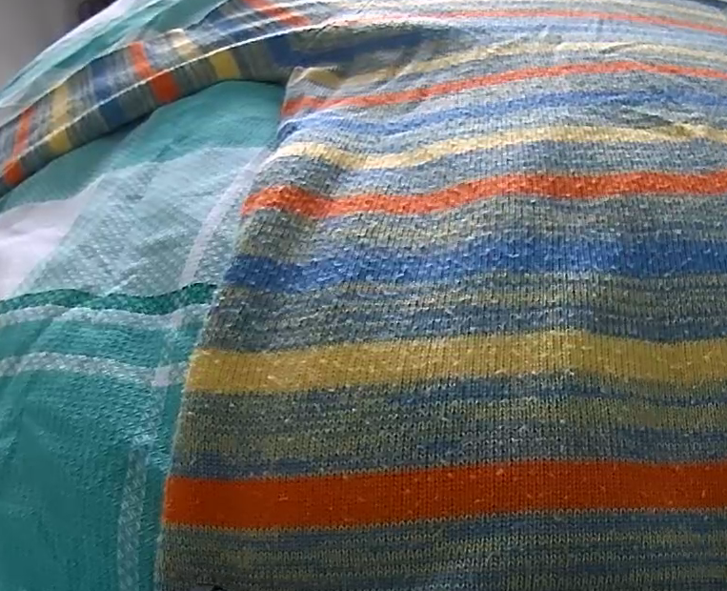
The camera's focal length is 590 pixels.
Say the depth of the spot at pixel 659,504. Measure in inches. roughly 3.4 inches
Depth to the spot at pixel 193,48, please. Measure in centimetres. roughly 29.7 centimetres
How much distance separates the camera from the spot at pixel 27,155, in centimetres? roughly 25.8 centimetres
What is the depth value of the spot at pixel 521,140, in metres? roughly 0.164 metres
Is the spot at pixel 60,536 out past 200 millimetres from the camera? no
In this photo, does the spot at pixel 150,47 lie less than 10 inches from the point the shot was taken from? no
